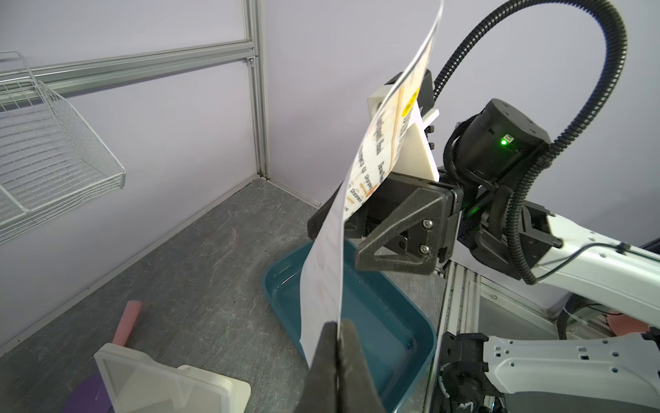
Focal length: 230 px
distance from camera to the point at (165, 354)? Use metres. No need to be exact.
0.45
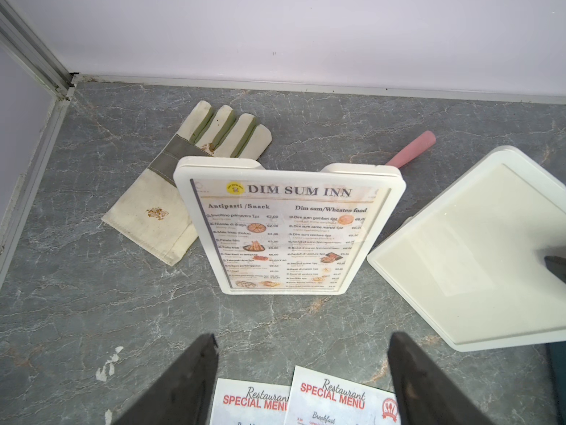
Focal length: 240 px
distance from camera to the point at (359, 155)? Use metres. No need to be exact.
0.43
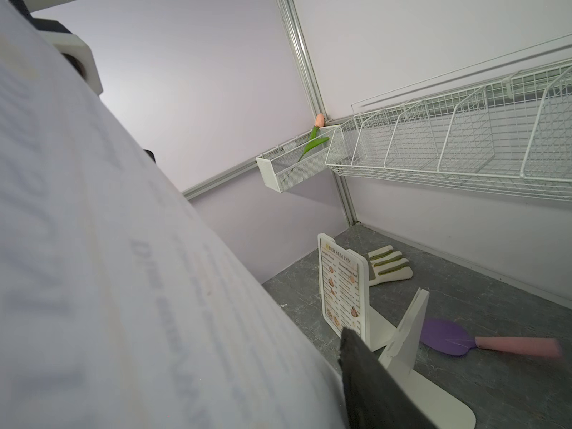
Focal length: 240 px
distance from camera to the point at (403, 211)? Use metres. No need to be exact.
0.74
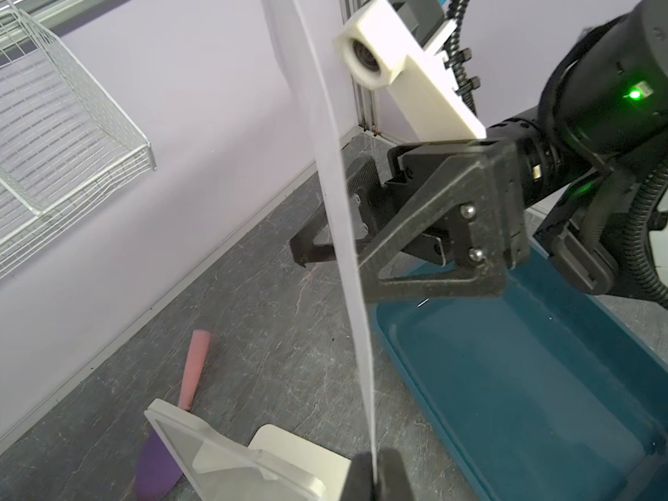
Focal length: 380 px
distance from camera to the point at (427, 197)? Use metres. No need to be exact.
0.17
